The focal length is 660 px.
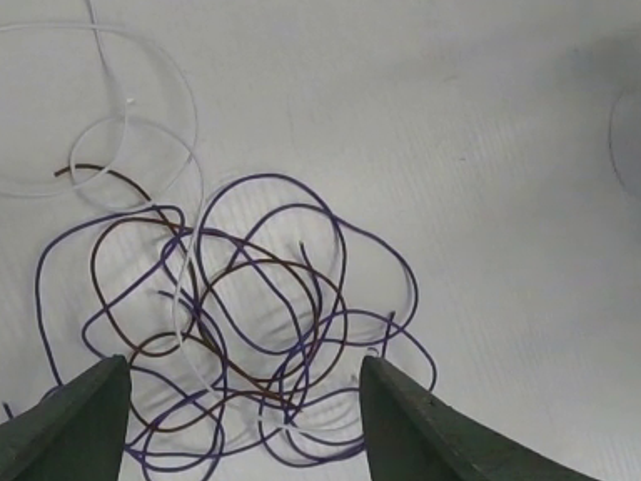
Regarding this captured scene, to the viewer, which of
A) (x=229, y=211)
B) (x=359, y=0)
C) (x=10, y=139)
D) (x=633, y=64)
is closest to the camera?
(x=10, y=139)

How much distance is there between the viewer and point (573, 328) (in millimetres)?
392

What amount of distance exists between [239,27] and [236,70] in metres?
0.021

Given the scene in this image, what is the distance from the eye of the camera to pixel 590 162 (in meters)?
0.400

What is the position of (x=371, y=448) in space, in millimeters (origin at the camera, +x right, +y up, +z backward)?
(10, -43, -135)

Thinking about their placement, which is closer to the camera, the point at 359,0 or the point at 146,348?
the point at 146,348

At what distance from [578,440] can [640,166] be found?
6.55 inches

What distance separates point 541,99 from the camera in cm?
38.9

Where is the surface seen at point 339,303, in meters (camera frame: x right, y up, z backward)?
(0.009, -0.032, -0.335)

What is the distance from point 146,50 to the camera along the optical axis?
30.4cm

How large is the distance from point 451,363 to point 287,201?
126 mm

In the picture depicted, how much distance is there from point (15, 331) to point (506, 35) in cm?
29.9

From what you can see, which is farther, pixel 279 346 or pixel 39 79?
pixel 279 346

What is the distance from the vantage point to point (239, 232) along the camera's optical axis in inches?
12.48

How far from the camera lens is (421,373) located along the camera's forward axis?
1.157 ft

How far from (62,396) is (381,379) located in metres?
0.060

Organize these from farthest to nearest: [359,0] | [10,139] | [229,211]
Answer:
1. [359,0]
2. [229,211]
3. [10,139]

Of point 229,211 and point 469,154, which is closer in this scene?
point 229,211

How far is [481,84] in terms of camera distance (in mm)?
374

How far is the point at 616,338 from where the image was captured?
1.325 feet

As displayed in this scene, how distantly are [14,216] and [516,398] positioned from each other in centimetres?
28.2

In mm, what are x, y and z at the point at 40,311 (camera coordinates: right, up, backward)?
(-124, -31, -277)

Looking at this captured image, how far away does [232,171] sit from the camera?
31.7 centimetres
